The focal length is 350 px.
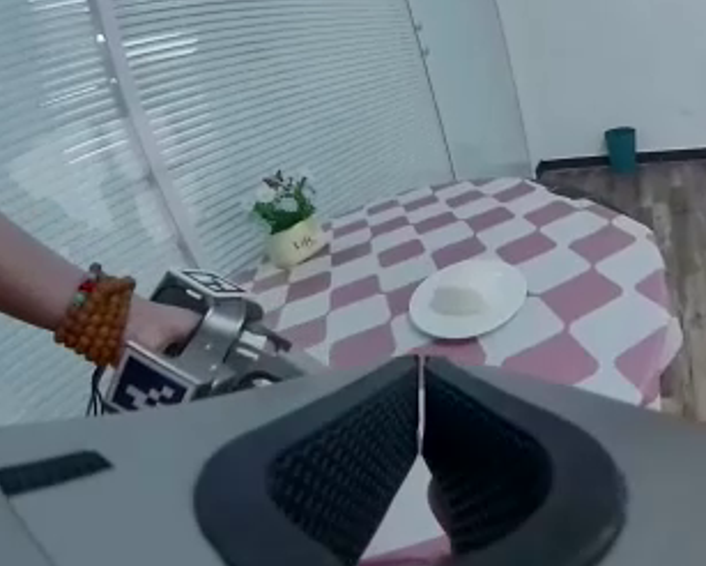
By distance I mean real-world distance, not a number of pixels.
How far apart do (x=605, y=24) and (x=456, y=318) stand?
233.6 cm

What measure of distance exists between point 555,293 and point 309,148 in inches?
30.00

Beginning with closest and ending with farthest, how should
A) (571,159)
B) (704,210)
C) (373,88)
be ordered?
(373,88) < (704,210) < (571,159)

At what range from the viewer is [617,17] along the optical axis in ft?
4.275

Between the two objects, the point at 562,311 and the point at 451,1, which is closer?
the point at 562,311

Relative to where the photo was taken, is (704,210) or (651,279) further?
(704,210)

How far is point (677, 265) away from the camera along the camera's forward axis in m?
1.072

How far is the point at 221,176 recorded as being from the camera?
2.552ft

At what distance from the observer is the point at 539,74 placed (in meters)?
1.817

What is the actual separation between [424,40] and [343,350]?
4.360ft

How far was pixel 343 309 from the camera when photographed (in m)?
0.544

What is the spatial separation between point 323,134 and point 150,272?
572 millimetres

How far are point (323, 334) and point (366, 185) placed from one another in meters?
0.700

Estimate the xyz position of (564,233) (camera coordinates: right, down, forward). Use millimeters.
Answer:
(317, -64, 459)

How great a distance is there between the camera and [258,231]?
33.89 inches

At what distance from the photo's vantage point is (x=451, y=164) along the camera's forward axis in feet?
4.653

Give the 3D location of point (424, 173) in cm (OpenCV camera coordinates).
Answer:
(27.2, -42.2, 128.7)

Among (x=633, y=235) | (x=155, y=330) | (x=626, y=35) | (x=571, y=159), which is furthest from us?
(x=571, y=159)

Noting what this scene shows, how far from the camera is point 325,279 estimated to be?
0.652m

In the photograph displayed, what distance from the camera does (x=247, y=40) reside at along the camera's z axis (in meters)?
0.733

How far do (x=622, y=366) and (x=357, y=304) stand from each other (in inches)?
14.35

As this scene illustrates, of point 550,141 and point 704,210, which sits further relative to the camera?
point 550,141

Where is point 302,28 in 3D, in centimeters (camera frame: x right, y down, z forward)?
(-17.6, -69.9, 82.3)
